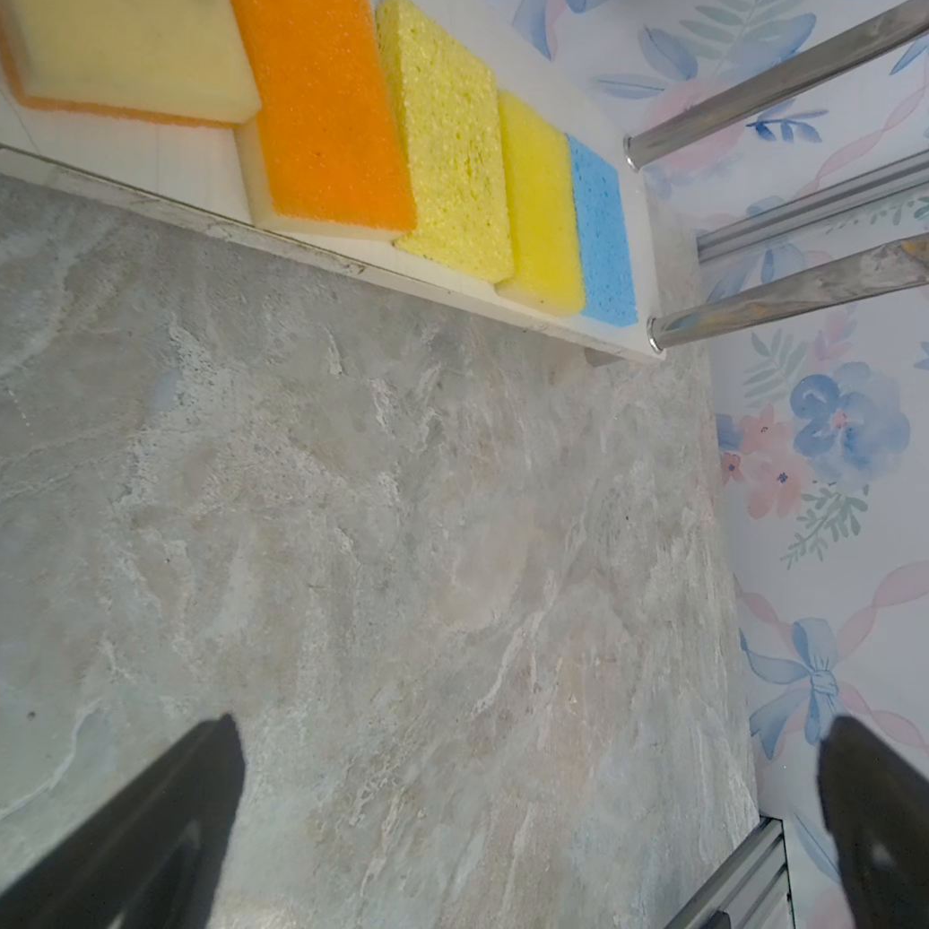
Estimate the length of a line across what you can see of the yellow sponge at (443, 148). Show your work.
Real size ≈ 12.5 cm
Edges: (431, 20), (456, 269)
Size in the image = √((456 − 431)² + (269 − 20)²) = 250 px
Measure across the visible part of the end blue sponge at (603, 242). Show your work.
Real size ≈ 12.3 cm
Edges: (596, 155), (611, 324)
Size in the image = √((611 − 596)² + (324 − 155)²) = 170 px
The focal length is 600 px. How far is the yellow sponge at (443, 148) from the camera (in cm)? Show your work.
Depth = focal length × real size ÷ size in the image = 600 × 12.5 ÷ 250 = 30.0 cm
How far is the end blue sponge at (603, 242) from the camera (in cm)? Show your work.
Depth = focal length × real size ÷ size in the image = 600 × 12.3 ÷ 170 = 43.4 cm
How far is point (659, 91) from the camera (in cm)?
65.0
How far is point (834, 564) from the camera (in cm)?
75.9
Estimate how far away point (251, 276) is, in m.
0.299
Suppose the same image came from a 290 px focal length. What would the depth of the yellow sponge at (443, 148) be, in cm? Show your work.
Depth = focal length × real size ÷ size in the image = 290 × 12.5 ÷ 250 = 14.5 cm
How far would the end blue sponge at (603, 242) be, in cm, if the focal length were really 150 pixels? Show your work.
Depth = focal length × real size ÷ size in the image = 150 × 12.3 ÷ 170 = 10.9 cm
